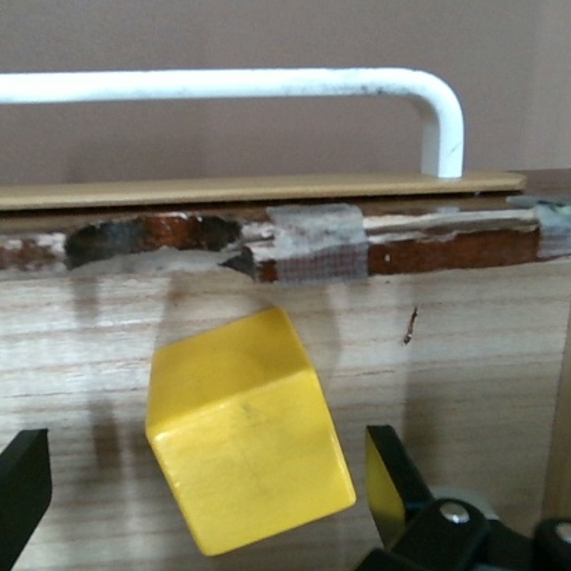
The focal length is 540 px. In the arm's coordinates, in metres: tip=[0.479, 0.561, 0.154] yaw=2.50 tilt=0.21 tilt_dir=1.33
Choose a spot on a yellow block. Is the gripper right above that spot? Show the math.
Yellow block: at (238, 425)
Where the gripper would land: (208, 436)
Gap right in the image ~ 0.008 m
Gap up in the image ~ 0.016 m
Image right, in the arm's axes = (cos(yaw), sin(yaw)) = (cos(2.50), sin(2.50)) = (-0.801, 0.598)
Image up, in the arm's axes = (-sin(yaw), cos(yaw)) = (-0.598, -0.801)
Move = gap right * image right + gap up * image up = 0.008 * (-0.801, 0.598) + 0.016 * (-0.598, -0.801) = (-0.016, -0.008) m
Goal = tip + move = (0.479, 0.561) + (-0.016, -0.008) = (0.463, 0.553) m
Distance to move = sqrt((-0.016)**2 + (-0.008)**2) = 0.018 m
Lined up (within 0.02 m)? 0.018 < 0.02, so yes
